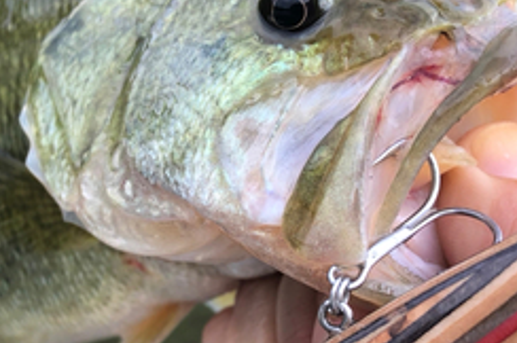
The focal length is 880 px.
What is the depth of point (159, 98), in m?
0.194
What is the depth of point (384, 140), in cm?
16.0
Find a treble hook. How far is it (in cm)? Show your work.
Pixel: (388, 246)
Endpoints: (318, 320), (439, 172)
Size in the image = √((439 - 318)² + (320 - 172)²) = 191 px
Physical size ≈ 3.4 cm
Depth = focal length · physical size / size in the image = 880 · 3.4 / 191 = 15.7 cm
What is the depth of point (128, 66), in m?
0.206
